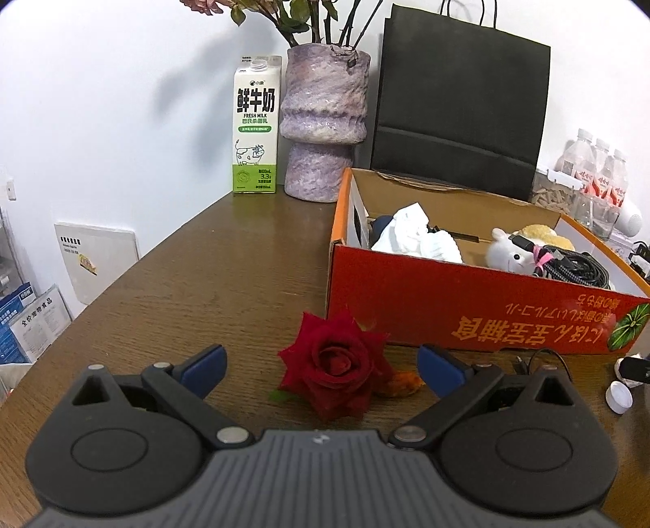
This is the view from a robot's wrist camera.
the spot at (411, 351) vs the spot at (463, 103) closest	the spot at (411, 351)
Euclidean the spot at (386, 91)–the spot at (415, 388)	374 mm
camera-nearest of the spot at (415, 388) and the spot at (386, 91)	the spot at (415, 388)
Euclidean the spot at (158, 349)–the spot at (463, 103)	457 mm
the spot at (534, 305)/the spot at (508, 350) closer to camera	the spot at (534, 305)
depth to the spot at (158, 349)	180 mm
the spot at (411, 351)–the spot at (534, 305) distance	93 mm
